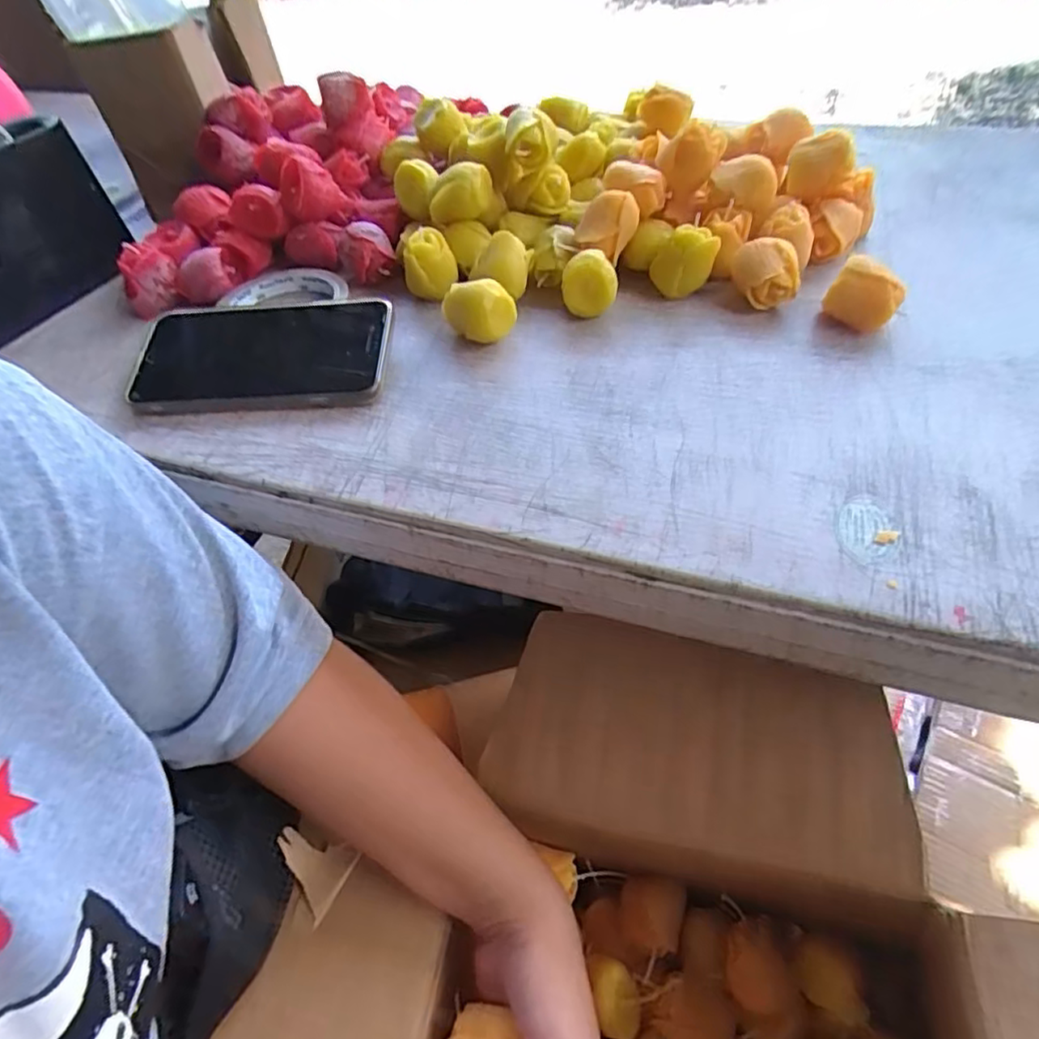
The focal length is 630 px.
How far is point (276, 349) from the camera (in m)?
0.38
